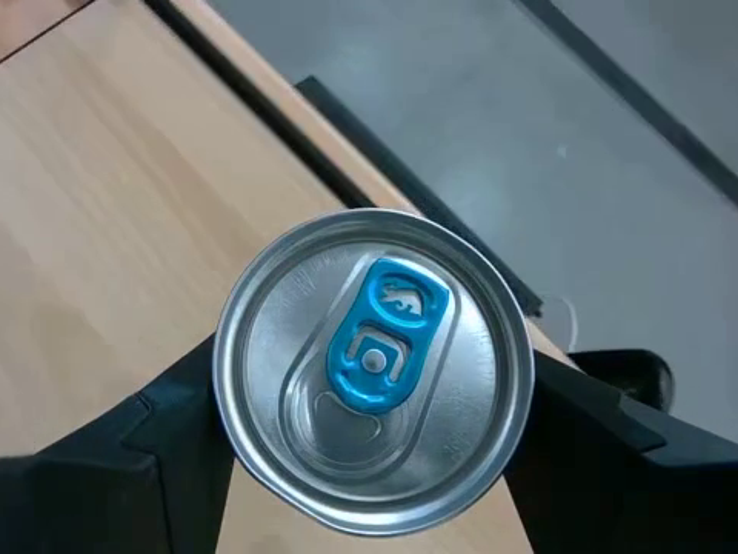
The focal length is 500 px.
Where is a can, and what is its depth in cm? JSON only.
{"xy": [375, 356], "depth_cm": 7.8}
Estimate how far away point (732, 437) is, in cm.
112.5
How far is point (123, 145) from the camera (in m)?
0.25
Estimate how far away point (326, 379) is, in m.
0.08
